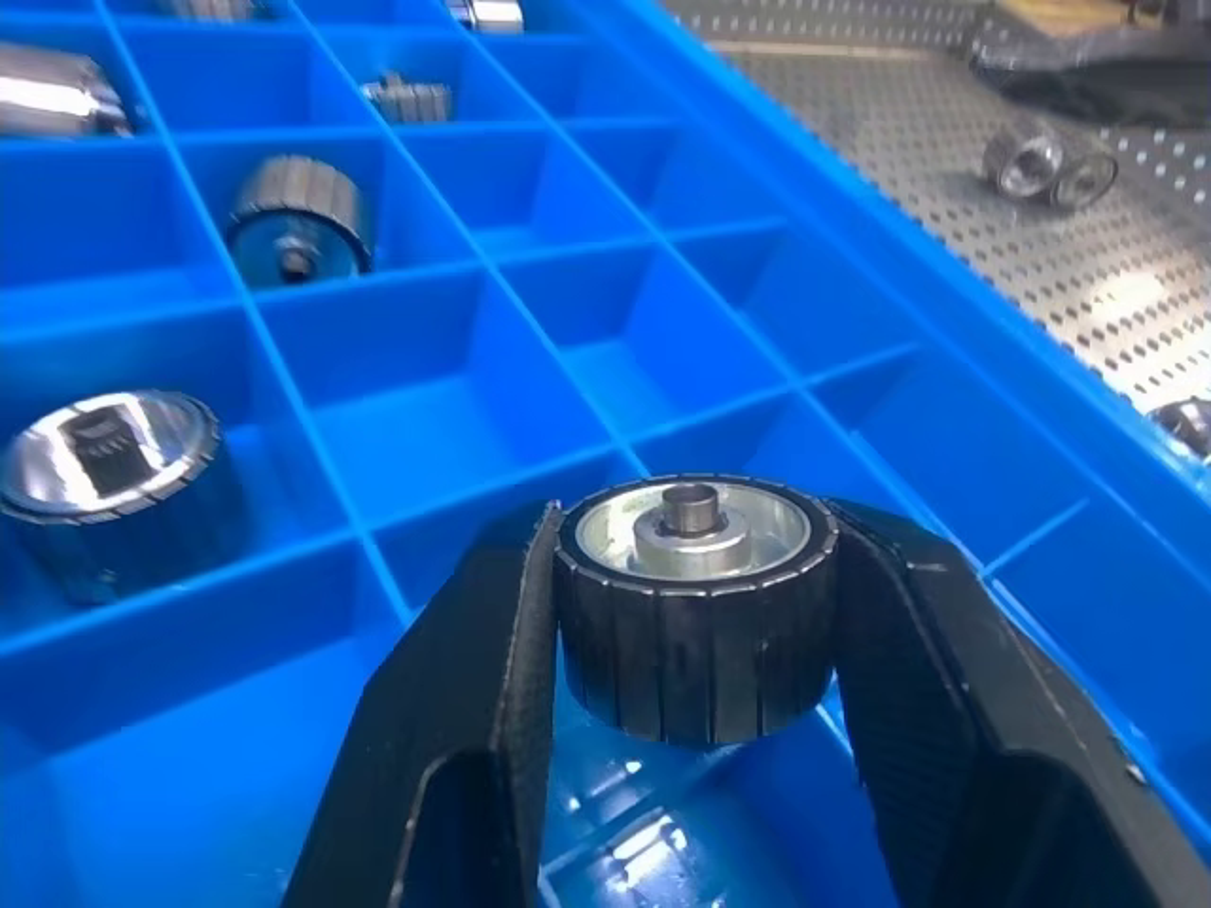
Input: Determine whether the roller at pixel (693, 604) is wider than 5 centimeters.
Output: no
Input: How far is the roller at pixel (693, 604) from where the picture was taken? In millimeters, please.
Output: about 75 millimeters
